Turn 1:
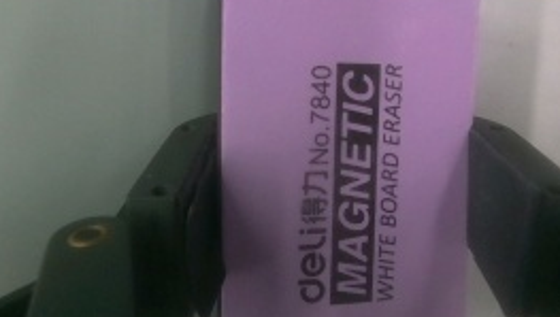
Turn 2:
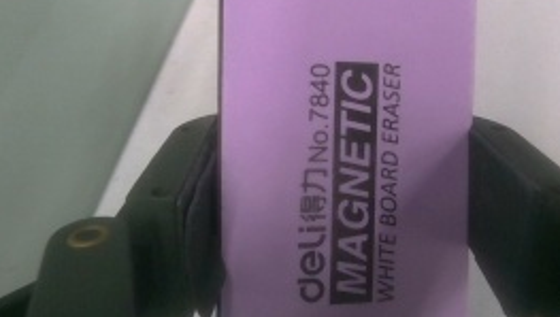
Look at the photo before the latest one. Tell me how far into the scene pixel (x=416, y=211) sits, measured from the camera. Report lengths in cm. Close to 8.3 centimeters.
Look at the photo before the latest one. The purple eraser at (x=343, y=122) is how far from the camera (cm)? I'd estimate 7.9 centimeters.
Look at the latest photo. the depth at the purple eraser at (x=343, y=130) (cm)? Roughly 7.8 centimeters from the viewpoint.
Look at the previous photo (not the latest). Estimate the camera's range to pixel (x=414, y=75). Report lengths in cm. That's 8.0 centimeters.
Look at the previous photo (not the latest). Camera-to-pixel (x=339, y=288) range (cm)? 8.2 centimeters from the camera.
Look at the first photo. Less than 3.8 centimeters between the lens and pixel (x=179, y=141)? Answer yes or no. no
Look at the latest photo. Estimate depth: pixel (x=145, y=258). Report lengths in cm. Approximately 7.0 centimeters.
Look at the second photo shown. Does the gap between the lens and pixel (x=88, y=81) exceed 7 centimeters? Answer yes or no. yes
